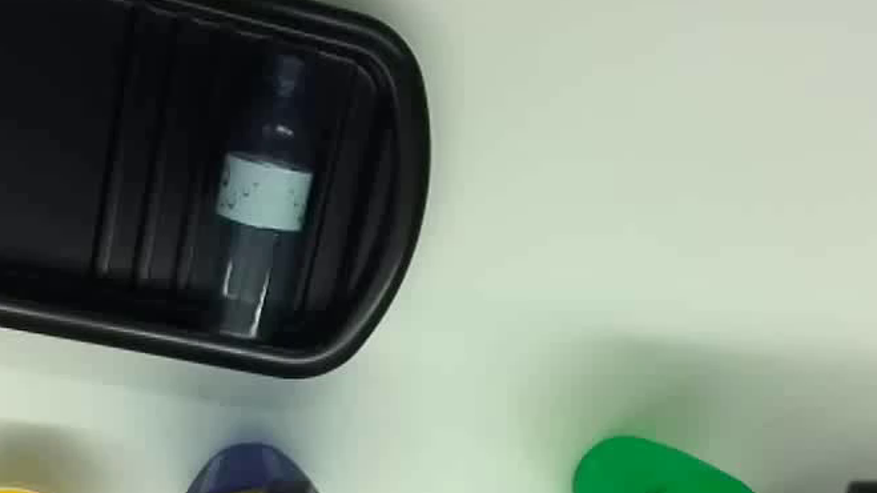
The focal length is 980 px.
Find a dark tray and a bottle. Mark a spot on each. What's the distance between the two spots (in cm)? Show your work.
Dark tray: pixel (9, 69), depth ≈ 39.7 cm
Bottle: pixel (269, 160), depth ≈ 39.0 cm
Gap in the image plane ≈ 11.3 cm
Depth gap = 39.7 - 39.0 = 0.7 cm
Straight-line distance = √(gap in the image plane² + depth gap²) = √(11.3² + 0.7²) = 11.3 cm
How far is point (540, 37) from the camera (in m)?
0.421
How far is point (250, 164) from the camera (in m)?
0.388
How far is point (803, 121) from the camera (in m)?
0.448
